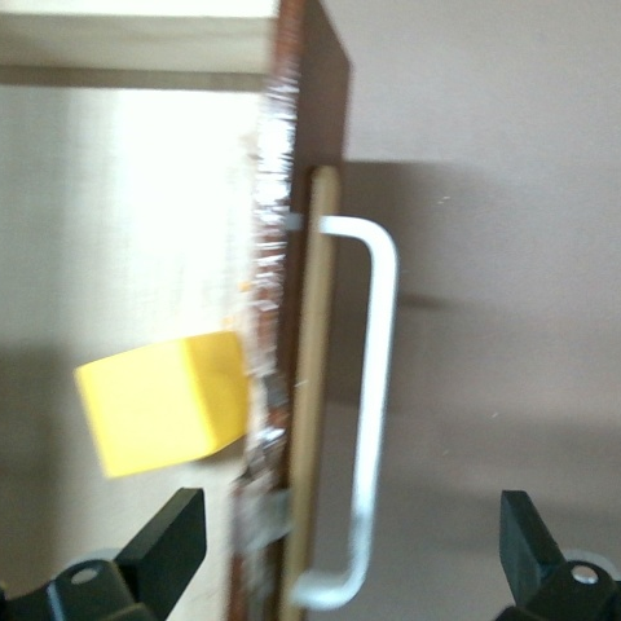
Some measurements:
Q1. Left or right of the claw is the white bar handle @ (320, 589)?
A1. Left.

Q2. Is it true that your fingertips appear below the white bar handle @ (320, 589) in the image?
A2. No.

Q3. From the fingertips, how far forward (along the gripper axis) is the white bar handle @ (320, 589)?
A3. Roughly 4 centimetres.

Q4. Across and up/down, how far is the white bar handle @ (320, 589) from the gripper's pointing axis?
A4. Left by 2 centimetres, down by 5 centimetres.

